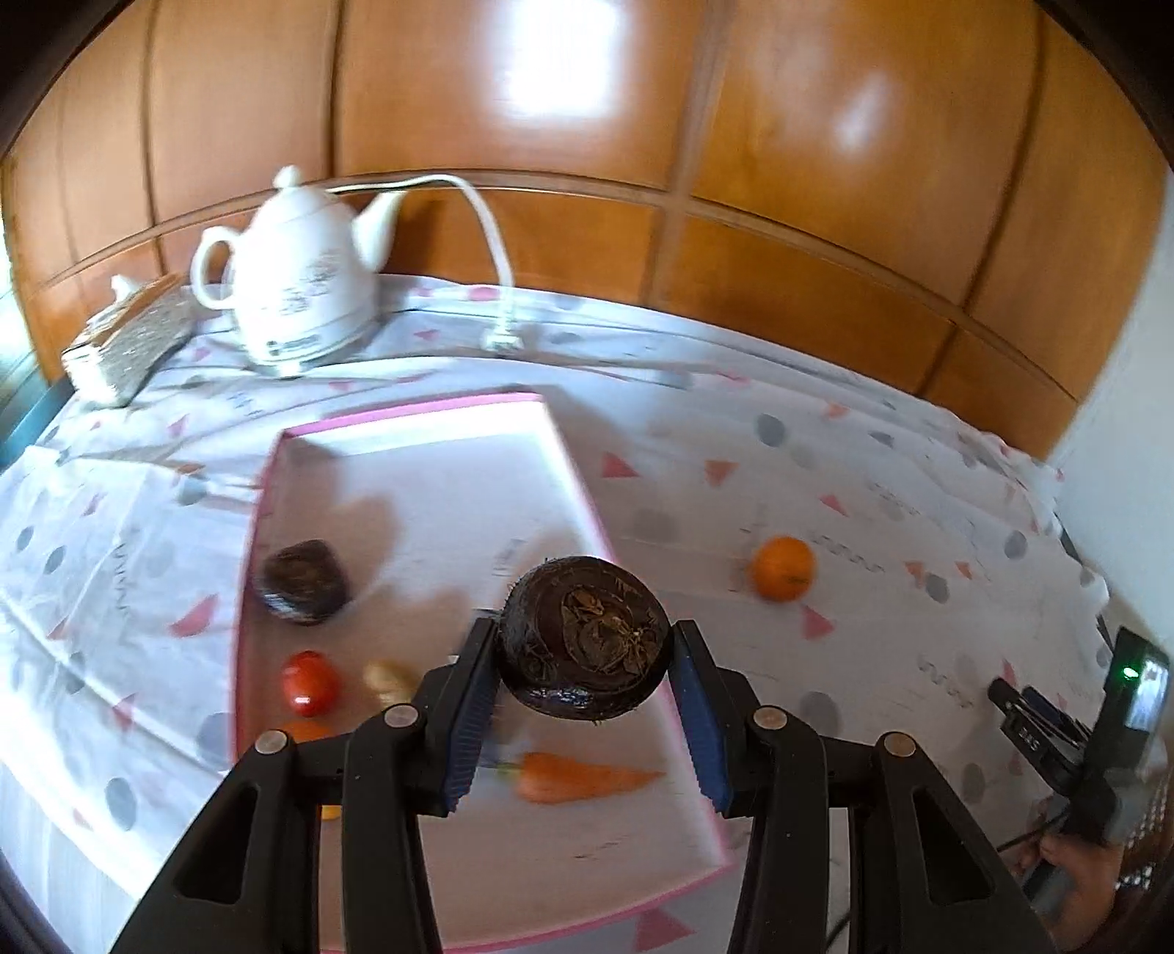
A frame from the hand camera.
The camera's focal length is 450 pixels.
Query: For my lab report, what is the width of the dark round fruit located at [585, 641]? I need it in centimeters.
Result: 4.3 cm
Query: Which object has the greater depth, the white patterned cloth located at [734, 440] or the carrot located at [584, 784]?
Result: the white patterned cloth
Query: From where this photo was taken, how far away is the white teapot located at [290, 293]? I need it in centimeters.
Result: 29.4 cm
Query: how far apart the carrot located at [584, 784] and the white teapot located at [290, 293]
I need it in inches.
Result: 16.2 in
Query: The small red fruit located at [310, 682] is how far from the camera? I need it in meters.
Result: 0.156 m
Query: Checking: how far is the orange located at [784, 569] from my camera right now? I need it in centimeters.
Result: 23.8 cm
